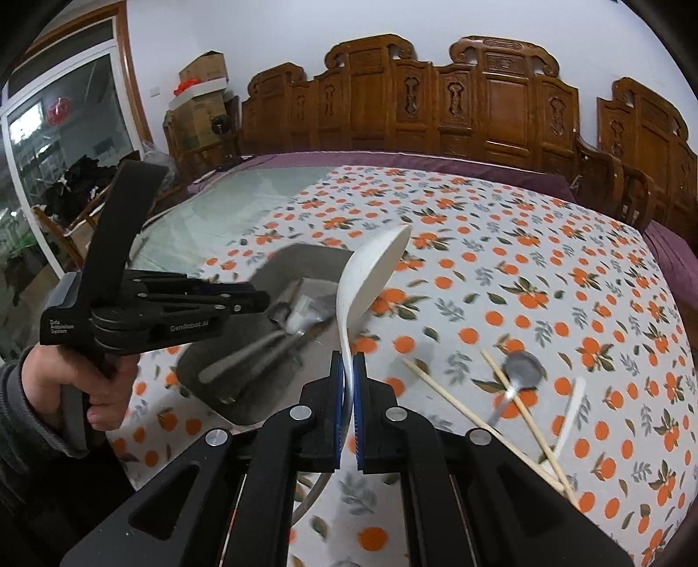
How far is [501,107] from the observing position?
82.0 cm

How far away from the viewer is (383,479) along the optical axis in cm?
16.8

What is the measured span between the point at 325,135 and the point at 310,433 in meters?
1.601

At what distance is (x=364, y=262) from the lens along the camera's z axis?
0.125 metres

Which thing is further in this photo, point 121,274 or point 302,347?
point 302,347

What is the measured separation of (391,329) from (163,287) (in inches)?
8.64

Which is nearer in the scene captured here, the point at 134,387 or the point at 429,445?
the point at 429,445

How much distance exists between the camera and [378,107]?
112.7 centimetres

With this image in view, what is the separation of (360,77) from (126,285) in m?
1.499

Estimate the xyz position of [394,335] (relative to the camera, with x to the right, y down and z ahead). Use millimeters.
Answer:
(47, 41, 268)

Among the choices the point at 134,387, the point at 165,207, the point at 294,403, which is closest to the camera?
the point at 294,403

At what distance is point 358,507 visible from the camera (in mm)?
153

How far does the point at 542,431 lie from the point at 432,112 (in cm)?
130.7

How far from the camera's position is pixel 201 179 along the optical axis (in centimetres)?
140.8

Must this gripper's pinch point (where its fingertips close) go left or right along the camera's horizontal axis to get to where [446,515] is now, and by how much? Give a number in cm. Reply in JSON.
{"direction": "right", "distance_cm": 2.0}

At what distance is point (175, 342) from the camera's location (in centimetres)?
12.5

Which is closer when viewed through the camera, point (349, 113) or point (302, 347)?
point (302, 347)

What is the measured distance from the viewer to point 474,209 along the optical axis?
0.441m

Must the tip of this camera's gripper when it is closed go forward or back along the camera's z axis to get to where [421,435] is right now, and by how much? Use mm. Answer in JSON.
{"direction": "back", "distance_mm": 61}

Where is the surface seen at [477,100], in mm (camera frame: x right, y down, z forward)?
(581, -868, 868)

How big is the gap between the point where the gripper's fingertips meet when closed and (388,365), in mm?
124

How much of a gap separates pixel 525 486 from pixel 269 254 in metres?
0.426

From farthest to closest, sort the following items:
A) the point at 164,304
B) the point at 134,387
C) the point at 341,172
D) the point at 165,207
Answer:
the point at 165,207 > the point at 341,172 > the point at 134,387 > the point at 164,304

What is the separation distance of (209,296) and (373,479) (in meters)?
0.177

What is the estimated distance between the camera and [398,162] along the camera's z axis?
1.026 m

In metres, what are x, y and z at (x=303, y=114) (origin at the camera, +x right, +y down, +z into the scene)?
(-0.264, -1.096, 1.352)

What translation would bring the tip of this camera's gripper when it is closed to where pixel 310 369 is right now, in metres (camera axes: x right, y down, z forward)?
(-0.036, 0.035, 0.122)
